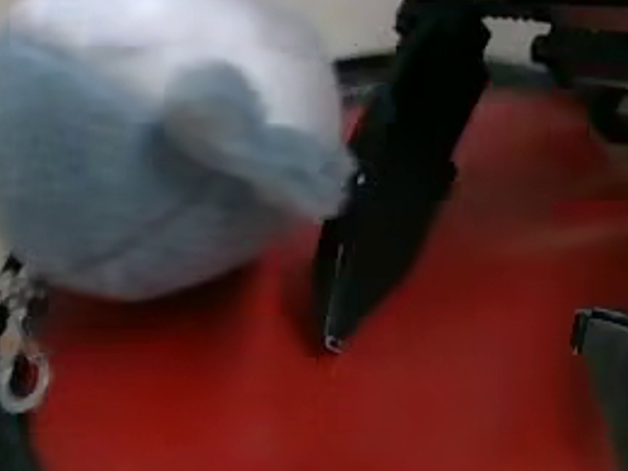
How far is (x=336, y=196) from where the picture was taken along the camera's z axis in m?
0.176

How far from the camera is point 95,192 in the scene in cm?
17.0

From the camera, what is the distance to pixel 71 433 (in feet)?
0.613

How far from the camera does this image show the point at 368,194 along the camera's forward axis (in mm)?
194

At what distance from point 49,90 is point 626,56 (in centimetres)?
10.4

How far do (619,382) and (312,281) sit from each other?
0.324 feet

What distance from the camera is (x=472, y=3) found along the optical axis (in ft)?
0.616

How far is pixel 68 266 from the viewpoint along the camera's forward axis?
18.1cm

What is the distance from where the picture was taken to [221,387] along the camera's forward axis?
19.4 cm

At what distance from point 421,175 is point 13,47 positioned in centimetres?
8.8

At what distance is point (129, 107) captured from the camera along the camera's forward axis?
163 mm

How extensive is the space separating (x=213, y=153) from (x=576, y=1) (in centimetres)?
6.5

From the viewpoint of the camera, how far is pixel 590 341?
0.363 feet

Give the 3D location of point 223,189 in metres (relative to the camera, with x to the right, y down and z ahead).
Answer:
(-0.017, -0.008, 0.174)

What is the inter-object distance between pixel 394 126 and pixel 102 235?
0.206 ft

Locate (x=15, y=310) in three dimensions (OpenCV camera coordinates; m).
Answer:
(-0.065, 0.017, 0.199)

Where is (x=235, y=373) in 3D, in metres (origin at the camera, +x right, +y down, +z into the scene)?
(-0.017, 0.029, 0.196)
